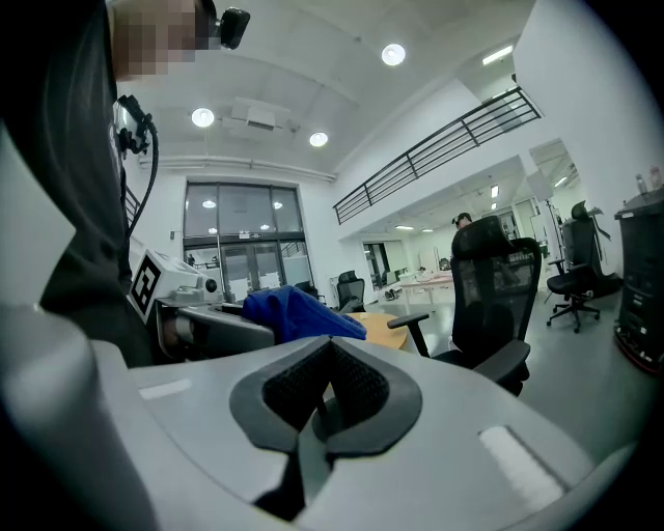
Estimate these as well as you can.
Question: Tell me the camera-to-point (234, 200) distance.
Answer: Approximately 4.07 m.

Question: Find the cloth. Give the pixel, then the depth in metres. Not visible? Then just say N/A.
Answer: (296, 314), 0.14 m

